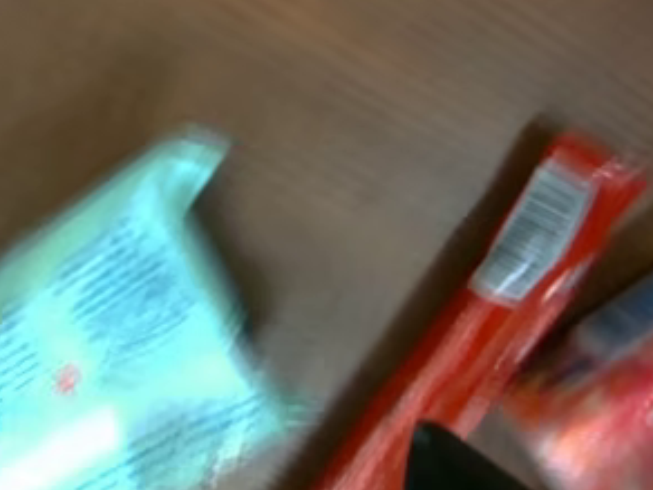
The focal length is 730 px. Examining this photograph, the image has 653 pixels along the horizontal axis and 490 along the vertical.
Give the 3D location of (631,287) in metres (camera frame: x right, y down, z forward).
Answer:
(0.077, 0.010, 0.210)

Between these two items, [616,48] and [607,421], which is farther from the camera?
[607,421]

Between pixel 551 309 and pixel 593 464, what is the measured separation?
1.67 inches

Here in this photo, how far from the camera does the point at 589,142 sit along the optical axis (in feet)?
0.608

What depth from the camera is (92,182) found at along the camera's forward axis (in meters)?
0.154

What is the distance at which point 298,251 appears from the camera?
0.177 m

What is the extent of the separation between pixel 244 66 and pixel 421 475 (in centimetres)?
9.2

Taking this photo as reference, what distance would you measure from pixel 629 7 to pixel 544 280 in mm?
66

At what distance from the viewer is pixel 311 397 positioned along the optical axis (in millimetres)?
199

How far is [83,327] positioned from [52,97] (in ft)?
0.168

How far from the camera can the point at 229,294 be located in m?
0.177

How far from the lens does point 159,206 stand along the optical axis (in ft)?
0.502

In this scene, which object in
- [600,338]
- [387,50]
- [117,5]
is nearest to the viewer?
[117,5]

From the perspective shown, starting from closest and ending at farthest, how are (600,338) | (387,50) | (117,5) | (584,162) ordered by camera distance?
(117,5) < (387,50) < (584,162) < (600,338)

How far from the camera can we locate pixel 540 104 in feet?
0.580

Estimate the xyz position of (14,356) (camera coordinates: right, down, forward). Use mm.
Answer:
(-70, 25, 155)

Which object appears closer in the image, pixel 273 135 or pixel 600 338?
pixel 273 135

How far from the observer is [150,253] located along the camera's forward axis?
0.507 ft

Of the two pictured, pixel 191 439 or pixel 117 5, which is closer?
pixel 117 5

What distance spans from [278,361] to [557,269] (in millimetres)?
72

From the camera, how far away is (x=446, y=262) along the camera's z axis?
0.190 meters

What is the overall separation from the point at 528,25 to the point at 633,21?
0.080 feet

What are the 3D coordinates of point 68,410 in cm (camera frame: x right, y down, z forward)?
(-5.9, 3.8, 16.1)
